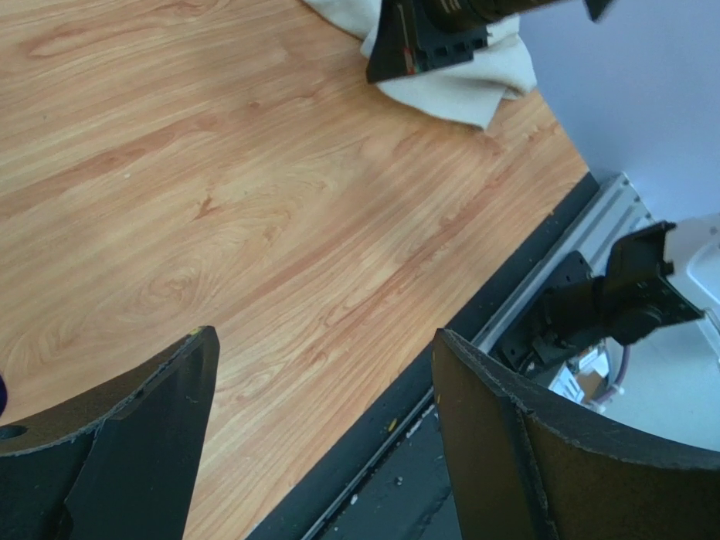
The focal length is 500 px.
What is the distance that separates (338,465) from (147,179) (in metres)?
0.257

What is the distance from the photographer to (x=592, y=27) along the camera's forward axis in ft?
2.183

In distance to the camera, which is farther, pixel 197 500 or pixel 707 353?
pixel 707 353

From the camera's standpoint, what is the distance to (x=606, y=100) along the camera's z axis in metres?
0.706

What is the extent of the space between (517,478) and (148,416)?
65 mm

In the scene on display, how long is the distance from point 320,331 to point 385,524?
0.510 feet

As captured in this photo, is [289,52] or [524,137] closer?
[289,52]

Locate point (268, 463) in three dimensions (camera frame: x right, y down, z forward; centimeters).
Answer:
(-6.5, 13.7, 34.8)

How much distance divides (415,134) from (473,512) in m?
0.466

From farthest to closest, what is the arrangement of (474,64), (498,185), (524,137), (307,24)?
(524,137), (498,185), (474,64), (307,24)

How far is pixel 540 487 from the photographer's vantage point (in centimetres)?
7.5

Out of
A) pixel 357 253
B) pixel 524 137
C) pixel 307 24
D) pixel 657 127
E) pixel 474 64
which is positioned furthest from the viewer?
pixel 657 127

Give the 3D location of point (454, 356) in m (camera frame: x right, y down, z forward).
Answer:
(0.023, 0.021, 0.126)

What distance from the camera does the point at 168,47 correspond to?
39.9cm

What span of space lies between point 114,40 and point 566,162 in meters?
0.549

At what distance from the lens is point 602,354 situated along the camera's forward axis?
0.582 meters

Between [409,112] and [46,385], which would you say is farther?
[409,112]

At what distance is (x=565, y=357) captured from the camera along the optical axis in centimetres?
53.5

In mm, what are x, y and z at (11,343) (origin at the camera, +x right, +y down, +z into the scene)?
(-208, 44, 283)

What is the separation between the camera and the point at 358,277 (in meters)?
0.437

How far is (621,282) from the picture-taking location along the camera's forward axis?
451 mm

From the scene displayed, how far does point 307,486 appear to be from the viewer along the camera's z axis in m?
0.359

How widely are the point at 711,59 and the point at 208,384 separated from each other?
0.722 m
